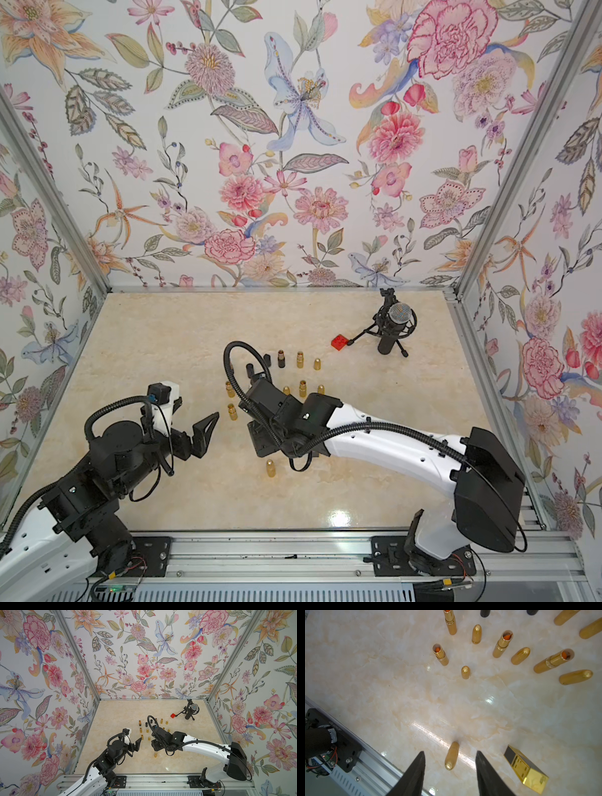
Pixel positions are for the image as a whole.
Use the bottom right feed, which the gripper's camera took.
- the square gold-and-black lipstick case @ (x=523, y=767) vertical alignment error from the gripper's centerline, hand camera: down 2.2 in
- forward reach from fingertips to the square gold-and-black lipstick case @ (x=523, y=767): 1.1 in
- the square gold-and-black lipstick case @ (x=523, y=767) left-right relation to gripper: right
